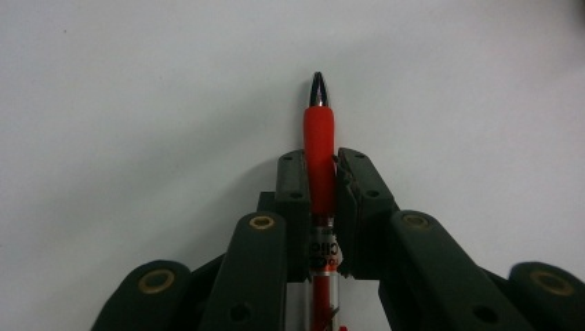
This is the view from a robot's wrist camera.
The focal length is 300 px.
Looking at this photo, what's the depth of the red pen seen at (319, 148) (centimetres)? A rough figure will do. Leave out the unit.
10

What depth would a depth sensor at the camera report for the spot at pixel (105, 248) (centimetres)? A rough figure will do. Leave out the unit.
11

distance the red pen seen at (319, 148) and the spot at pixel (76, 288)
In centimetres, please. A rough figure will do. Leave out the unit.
10

